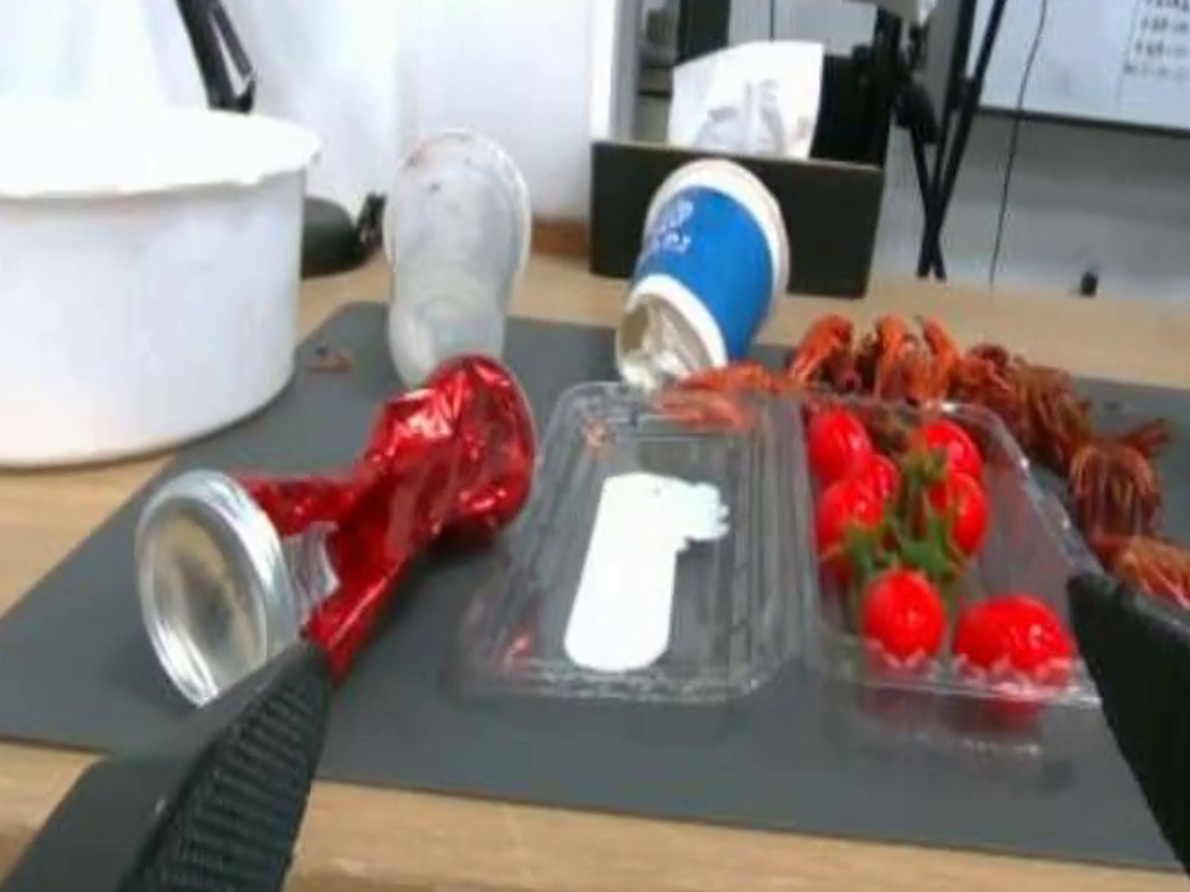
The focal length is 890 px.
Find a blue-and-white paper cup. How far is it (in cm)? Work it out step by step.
Position in the image: (713, 263)
Edges: (685, 374), (737, 164)
Apparent size = sqrt((737 - 685)^2 + (374 - 164)^2) = 216 px
Real size ≈ 11.8 cm
Distance from the camera = focal length * real size / apparent size = 890 * 11.8 / 216 = 48.6 cm
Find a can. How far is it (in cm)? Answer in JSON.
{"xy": [230, 590], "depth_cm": 24.5}
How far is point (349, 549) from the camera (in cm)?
28.3
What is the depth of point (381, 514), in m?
0.295
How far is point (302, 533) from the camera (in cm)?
25.9
